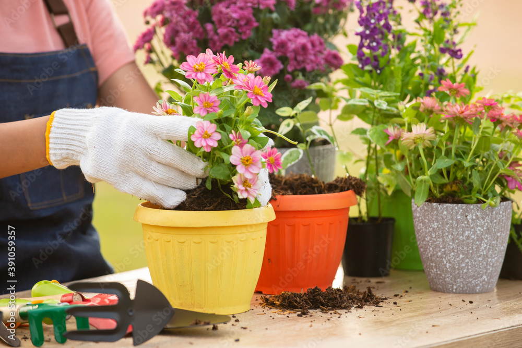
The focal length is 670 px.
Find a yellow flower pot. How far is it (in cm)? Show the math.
Pixel: (205, 255)
Endpoints: (144, 241), (260, 267)
Size in the image = sqrt((260 - 144)^2 + (267 - 241)^2) = 119 px
Actual size: about 13.2 cm
Depth = focal length * actual size / size in the image = 670 * 13.2 / 119 = 74.3 cm
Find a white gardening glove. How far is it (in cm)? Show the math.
Pixel: (128, 151)
Endpoints: (51, 128), (204, 175)
Size in the image = sqrt((204 - 51)^2 + (175 - 128)^2) = 160 px
Actual size: about 17.5 cm
Depth = focal length * actual size / size in the image = 670 * 17.5 / 160 = 73.3 cm
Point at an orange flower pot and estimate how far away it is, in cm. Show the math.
Pixel: (305, 241)
Endpoints: (271, 294), (335, 193)
Size in the image = sqrt((335 - 271)^2 + (294 - 193)^2) = 120 px
Actual size: about 15.1 cm
Depth = focal length * actual size / size in the image = 670 * 15.1 / 120 = 84.3 cm
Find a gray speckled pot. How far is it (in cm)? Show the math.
Pixel: (461, 244)
Endpoints: (411, 206), (500, 268)
Size in the image = sqrt((500 - 411)^2 + (268 - 206)^2) = 108 px
Actual size: about 13.8 cm
Depth = focal length * actual size / size in the image = 670 * 13.8 / 108 = 85.6 cm
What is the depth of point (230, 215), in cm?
72.6
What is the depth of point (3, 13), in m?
1.018
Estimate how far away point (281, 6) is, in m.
1.107
